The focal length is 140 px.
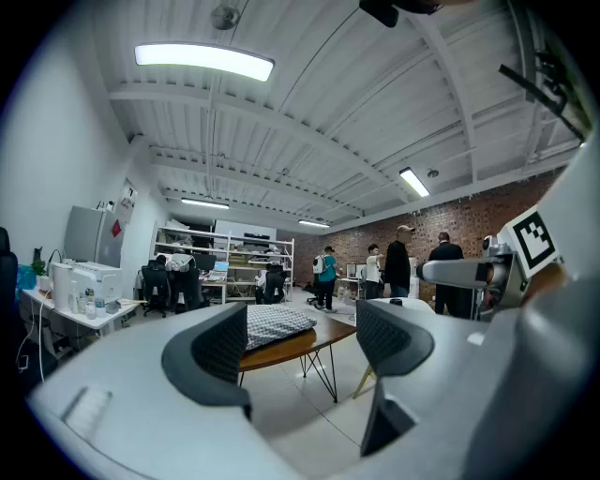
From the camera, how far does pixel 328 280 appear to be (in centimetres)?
336.0
